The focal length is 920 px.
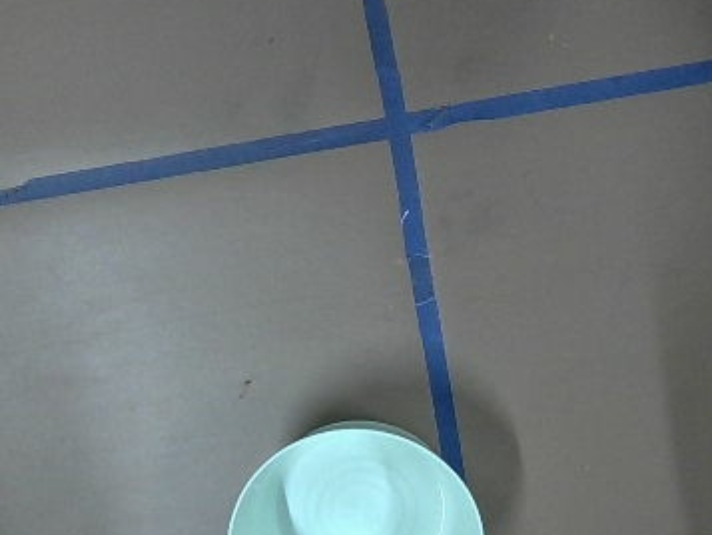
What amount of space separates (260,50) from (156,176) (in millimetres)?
76

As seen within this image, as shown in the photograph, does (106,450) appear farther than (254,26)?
Yes

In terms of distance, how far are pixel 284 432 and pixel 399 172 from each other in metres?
0.14

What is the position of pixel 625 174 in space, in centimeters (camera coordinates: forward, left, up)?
(42.6, -12.6, 4.4)

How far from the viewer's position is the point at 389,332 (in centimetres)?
44.6

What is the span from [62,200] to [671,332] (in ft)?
0.97

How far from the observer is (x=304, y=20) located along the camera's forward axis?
0.42 meters

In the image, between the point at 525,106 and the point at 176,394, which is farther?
the point at 176,394

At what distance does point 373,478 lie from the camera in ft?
1.50

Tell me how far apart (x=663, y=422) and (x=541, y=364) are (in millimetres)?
69

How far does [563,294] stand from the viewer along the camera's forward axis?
1.436 ft

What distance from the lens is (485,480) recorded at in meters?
0.46

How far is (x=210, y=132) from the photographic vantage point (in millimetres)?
435

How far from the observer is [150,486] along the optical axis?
468 millimetres

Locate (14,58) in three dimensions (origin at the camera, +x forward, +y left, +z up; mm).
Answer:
(434, 153, 94)

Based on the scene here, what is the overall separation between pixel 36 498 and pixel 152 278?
130 millimetres

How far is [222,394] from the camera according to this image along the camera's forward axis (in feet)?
1.50

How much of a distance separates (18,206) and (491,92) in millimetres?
226

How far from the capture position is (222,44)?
0.43 m

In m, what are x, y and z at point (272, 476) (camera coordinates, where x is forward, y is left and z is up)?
(0.441, 0.040, -0.100)

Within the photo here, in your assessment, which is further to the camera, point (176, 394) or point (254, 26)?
point (176, 394)
